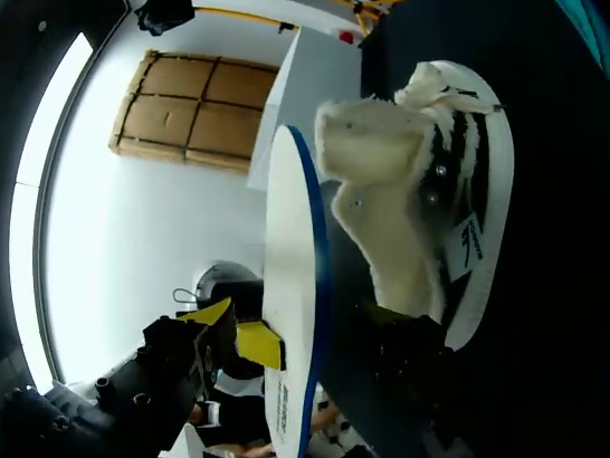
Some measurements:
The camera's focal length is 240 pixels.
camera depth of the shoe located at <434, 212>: 11.2 cm
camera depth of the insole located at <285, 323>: 11.2 cm
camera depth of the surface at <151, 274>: 132.0 cm
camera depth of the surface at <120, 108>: 109.8 cm
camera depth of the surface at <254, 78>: 135.3 cm
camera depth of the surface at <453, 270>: 12.1 cm
